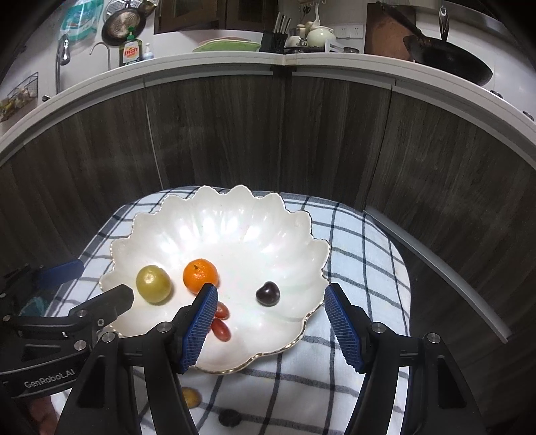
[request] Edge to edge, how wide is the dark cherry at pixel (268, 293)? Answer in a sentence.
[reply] The estimated width of the dark cherry at pixel (268, 293) is 3.0 cm.
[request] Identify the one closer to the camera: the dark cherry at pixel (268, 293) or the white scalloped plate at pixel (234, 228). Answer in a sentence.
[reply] Between the dark cherry at pixel (268, 293) and the white scalloped plate at pixel (234, 228), the lens is nearest to the dark cherry.
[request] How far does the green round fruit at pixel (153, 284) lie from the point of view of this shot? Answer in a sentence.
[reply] In camera coordinates, the green round fruit at pixel (153, 284) has a depth of 21.2 cm.
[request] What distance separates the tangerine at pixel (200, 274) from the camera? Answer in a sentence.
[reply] The tangerine at pixel (200, 274) lies at roughly 23.5 cm from the camera.
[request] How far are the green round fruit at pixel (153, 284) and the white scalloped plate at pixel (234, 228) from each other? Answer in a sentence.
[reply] The distance from the green round fruit at pixel (153, 284) to the white scalloped plate at pixel (234, 228) is 16.0 cm.
